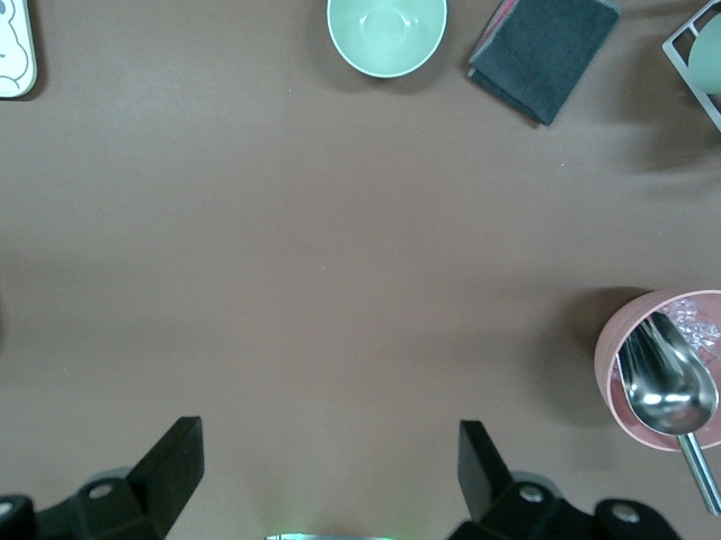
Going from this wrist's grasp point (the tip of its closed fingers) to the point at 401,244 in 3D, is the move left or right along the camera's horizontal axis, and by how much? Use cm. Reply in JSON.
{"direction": "right", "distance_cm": 5.8}

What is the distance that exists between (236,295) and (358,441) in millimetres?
261

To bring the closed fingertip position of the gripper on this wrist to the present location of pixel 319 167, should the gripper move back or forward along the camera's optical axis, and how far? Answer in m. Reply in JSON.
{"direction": "forward", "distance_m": 0.350}

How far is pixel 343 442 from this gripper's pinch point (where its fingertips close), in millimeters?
471

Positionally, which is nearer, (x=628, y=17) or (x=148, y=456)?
(x=148, y=456)

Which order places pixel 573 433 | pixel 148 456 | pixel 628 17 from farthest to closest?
pixel 573 433 > pixel 628 17 > pixel 148 456

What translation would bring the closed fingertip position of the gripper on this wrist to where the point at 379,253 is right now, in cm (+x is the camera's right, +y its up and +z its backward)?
(3.0, 8.2, -37.4)

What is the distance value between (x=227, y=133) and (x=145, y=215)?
14.2 cm

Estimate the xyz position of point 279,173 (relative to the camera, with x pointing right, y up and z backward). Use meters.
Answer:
(-0.099, 0.116, -0.515)

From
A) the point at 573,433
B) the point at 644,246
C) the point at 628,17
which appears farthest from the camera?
the point at 573,433

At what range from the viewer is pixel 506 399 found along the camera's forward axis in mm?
585

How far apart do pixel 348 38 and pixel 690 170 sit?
16.82 inches

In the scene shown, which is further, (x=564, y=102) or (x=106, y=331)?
(x=106, y=331)

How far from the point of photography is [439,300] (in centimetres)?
55.2

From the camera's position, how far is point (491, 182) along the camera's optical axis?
518 millimetres

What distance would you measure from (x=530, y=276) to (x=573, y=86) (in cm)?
22.2

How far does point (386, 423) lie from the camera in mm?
593

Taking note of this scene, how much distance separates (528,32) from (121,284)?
0.558 metres

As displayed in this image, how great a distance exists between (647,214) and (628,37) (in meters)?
0.203

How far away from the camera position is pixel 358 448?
0.602 m

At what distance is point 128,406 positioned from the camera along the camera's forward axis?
0.587m

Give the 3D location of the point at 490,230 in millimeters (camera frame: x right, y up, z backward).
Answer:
(155, 51, -531)

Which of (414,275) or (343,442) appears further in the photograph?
(343,442)

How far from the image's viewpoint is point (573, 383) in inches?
22.77

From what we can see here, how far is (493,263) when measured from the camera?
1.774ft

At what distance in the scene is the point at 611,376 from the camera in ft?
1.620

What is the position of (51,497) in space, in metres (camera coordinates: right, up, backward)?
(-0.448, -0.325, -0.621)
